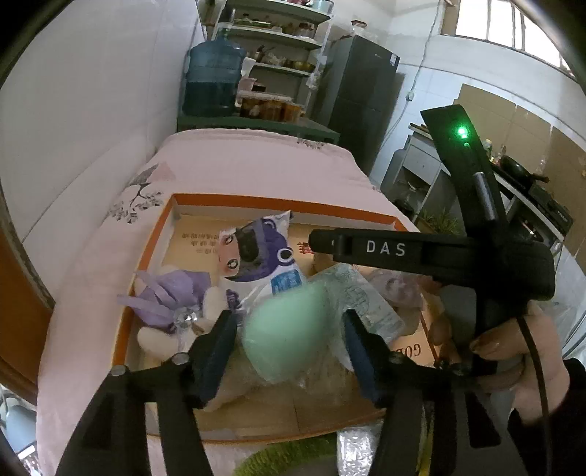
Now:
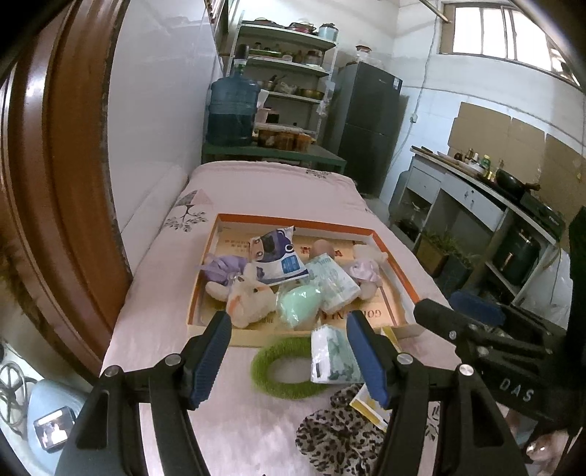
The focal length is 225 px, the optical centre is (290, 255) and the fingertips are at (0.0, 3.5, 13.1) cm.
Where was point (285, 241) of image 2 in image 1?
[276, 241]
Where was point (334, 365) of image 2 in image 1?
out of view
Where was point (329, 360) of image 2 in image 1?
out of view
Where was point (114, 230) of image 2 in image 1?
[13, 238]
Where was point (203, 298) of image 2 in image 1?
[138, 353]
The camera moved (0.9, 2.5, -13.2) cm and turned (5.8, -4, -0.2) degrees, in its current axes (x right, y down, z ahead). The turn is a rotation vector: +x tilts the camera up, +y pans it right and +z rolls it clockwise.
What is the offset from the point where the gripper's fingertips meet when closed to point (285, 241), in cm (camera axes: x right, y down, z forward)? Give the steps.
Match in image 1: (276, 241)
Lens distortion: small
Corrected for the turn = (276, 241) rotated by (-5.8, 4, 0.2) degrees = (292, 264)
Parallax in y = 264 − 241 = 23 px
Pixels from centre = 264 − 255 = 9 px
Depth = (focal length × move down − pixels from centre × move ahead) ÷ parallax = (225 × 2.5 − 9 × (-13.2)) ÷ 23 = (562.5 − (-118.8)) ÷ 23 = 681.3 ÷ 23 = 29.6 cm
Right of the camera = (x − centre x) × depth ÷ focal length = (285 − 290) × 29.6 ÷ 225 = -0.7 cm
Down from the camera = (y − centre y) × depth ÷ focal length = (241 − 255) × 29.6 ÷ 225 = -1.8 cm
Offset = (right, down, depth) − fingertips = (-0.7, -1.8, 29.6) − (0.0, 3.5, 13.1) = (-0.7, -5.3, 16.5) cm
If I closed now, would that point be between the fingertips? no
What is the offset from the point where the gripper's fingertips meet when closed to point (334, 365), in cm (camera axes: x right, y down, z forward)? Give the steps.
Match in image 1: out of view, so can't triangulate
Depth by eye ≈ 17.1 cm
Right of the camera ≈ 3.7 cm
Down from the camera ≈ 9.2 cm
Offset = (right, down, depth) − fingertips = (3.7, 9.2, 17.1) − (0.0, 3.5, 13.1) = (3.7, 5.7, 4.0) cm
If I closed now, would that point be between the fingertips? no
